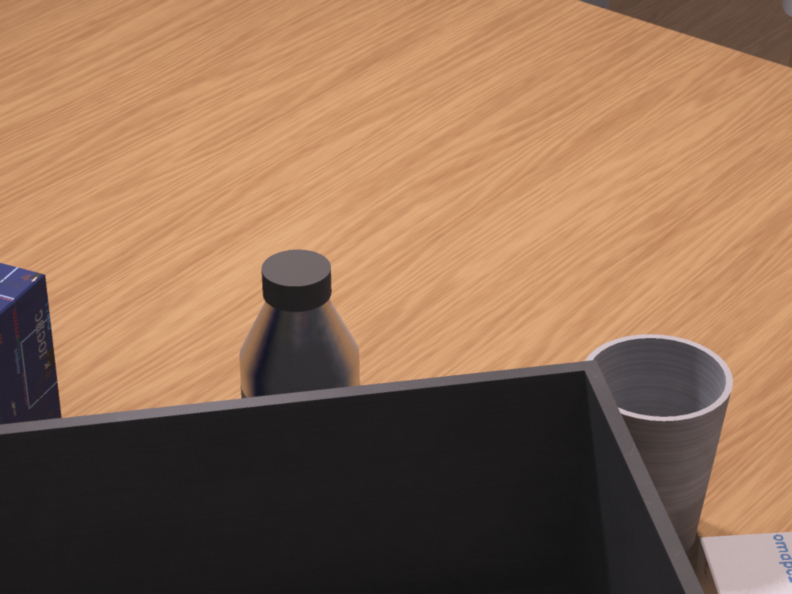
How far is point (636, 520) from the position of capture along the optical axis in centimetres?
81.0

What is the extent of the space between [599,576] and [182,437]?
18.8 cm

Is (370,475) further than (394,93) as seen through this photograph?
No

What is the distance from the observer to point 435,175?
1255 mm

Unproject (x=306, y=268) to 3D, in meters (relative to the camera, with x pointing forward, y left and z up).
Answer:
(0.889, 0.038, 0.012)

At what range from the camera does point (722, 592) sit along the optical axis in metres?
0.896

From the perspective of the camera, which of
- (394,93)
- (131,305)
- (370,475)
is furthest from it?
(394,93)

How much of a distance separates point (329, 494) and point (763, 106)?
559 mm

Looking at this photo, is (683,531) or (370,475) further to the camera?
(683,531)

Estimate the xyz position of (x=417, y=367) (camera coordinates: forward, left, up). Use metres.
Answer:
(1.084, -0.011, -0.037)

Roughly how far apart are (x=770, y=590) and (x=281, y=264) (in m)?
0.255

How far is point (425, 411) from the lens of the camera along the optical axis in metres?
0.867

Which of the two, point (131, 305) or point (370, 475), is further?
point (131, 305)

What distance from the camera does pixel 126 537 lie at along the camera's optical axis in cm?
87.4

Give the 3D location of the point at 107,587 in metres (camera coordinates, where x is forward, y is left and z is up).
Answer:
(0.887, 0.124, -0.125)

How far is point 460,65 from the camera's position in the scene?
1.380 m

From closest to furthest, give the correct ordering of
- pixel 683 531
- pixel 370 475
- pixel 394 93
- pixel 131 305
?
1. pixel 370 475
2. pixel 683 531
3. pixel 131 305
4. pixel 394 93

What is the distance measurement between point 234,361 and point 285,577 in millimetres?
210

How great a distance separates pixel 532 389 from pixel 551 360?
0.720 ft

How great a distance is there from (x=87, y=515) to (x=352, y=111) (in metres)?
0.516

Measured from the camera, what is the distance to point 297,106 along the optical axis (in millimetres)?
1332

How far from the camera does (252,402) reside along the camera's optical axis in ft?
2.796

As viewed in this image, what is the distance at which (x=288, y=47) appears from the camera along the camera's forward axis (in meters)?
1.404
